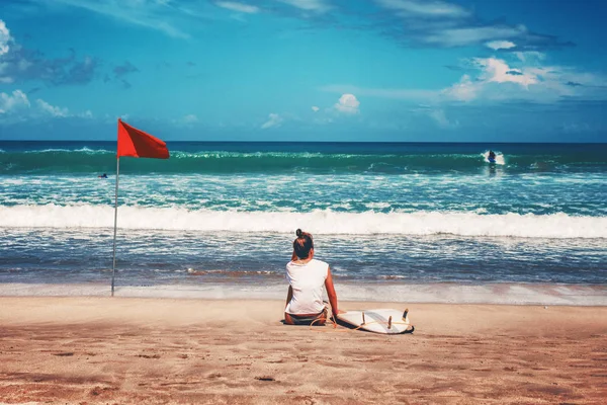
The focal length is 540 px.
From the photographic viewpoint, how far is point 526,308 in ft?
23.3

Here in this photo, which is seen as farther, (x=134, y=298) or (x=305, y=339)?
(x=134, y=298)

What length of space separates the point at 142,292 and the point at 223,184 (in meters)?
18.5

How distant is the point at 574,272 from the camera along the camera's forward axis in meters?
9.47

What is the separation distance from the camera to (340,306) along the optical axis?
7.14m

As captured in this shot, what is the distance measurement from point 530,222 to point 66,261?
11.8 meters

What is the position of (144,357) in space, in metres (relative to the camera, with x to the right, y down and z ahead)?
(-1.39, 1.35, 4.69)

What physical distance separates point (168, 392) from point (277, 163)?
36.8m

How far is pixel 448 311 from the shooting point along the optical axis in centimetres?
687

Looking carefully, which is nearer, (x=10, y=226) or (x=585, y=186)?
(x=10, y=226)

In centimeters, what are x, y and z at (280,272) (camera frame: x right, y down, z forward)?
(-39, 120, 915)

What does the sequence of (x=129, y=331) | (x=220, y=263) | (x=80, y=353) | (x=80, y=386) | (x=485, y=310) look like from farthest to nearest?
(x=220, y=263) → (x=485, y=310) → (x=129, y=331) → (x=80, y=353) → (x=80, y=386)

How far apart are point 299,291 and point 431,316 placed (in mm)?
1827

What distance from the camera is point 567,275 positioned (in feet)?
30.3

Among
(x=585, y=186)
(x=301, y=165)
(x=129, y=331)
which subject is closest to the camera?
(x=129, y=331)

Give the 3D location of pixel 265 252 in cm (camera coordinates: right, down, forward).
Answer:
(-77, 102, 1091)

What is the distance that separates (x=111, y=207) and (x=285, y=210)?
562 cm

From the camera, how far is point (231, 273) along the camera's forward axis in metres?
9.08

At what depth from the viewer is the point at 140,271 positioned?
920 centimetres

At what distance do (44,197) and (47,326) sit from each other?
1625 centimetres

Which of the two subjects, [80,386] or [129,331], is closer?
[80,386]

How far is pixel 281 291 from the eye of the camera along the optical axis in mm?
8031

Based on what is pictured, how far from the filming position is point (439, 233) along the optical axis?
44.7ft
